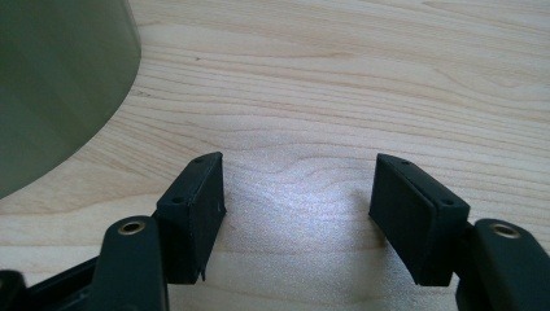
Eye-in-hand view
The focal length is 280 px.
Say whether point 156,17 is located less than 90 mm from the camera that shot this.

no

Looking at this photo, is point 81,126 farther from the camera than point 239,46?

no

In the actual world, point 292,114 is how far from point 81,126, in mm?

91 mm

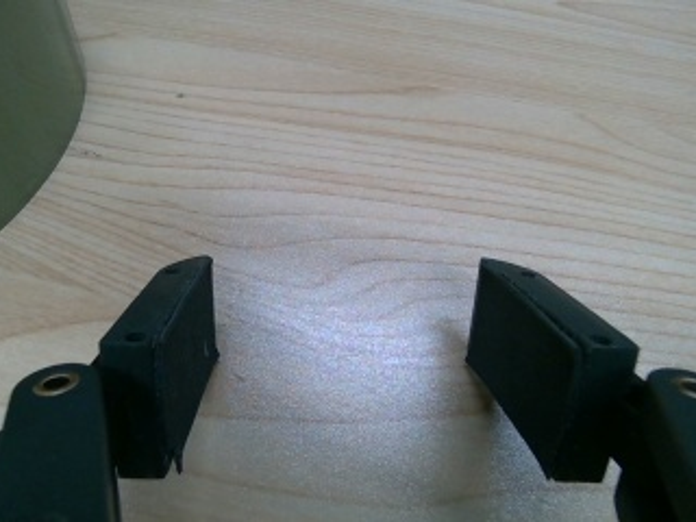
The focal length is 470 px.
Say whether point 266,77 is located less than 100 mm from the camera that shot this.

no

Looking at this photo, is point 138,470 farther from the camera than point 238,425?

no

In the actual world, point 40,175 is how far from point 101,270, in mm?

36 mm

